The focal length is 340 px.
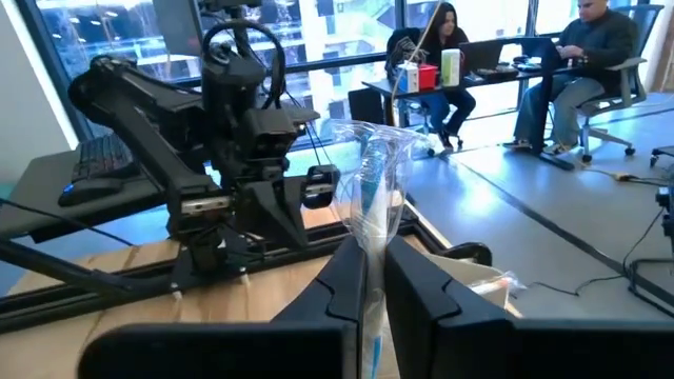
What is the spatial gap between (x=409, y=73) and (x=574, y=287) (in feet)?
4.81

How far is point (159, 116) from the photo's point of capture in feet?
1.36

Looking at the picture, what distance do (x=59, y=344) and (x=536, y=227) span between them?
2264 mm

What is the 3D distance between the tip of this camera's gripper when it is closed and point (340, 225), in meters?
0.55

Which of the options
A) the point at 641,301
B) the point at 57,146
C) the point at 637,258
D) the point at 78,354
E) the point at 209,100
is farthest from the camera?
the point at 57,146

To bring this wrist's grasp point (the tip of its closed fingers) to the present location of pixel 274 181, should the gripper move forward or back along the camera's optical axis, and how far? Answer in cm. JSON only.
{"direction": "forward", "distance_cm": 24.2}

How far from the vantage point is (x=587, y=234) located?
1.96 meters

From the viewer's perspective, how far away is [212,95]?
1.167 ft

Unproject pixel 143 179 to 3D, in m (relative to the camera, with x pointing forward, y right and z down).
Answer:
(0.843, -0.497, -0.022)

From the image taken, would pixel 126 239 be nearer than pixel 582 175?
Yes

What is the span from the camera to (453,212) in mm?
2363

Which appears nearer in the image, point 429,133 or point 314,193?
point 314,193

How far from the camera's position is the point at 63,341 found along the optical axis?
1.565ft

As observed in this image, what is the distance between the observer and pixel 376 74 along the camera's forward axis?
3.61 meters

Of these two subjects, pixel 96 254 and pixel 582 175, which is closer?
pixel 96 254

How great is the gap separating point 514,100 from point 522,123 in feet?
3.55

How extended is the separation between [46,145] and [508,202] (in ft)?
12.24

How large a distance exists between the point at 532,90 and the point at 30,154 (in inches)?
168.86

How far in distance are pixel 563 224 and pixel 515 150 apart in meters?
1.34

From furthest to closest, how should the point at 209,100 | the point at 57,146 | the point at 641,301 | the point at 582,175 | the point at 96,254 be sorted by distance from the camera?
the point at 57,146
the point at 582,175
the point at 641,301
the point at 96,254
the point at 209,100

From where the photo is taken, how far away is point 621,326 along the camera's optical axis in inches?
1.37

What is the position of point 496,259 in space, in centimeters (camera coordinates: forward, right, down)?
(185.7, 83.6, 38.8)

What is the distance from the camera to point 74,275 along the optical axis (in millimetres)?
495

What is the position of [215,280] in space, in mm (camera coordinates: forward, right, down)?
(554, -209, 150)

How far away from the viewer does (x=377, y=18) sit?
3432 millimetres

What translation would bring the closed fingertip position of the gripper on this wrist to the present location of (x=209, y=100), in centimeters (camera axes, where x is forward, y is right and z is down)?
(25.5, -15.5, -11.3)

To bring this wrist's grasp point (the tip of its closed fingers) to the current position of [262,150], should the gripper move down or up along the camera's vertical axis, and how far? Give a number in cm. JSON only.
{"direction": "up", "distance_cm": 5.7}
